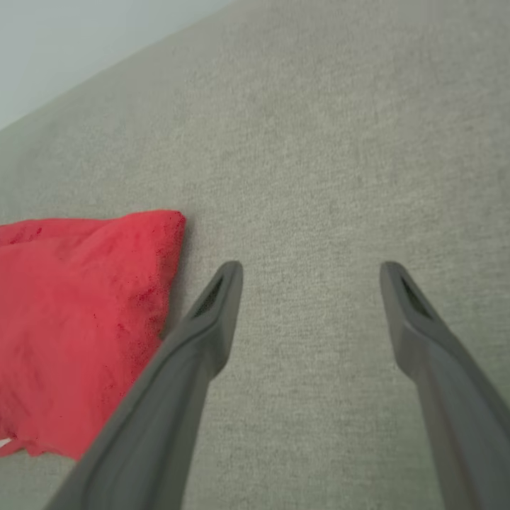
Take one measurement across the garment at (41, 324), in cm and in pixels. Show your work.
Real size ~ 16.1 cm
Opposite edges: (18, 449), (62, 219)
Apparent size = sqrt((62 - 18)**2 + (449 - 219)**2) = 234 px
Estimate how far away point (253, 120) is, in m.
0.250
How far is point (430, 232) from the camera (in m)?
0.166
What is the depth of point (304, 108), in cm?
23.4
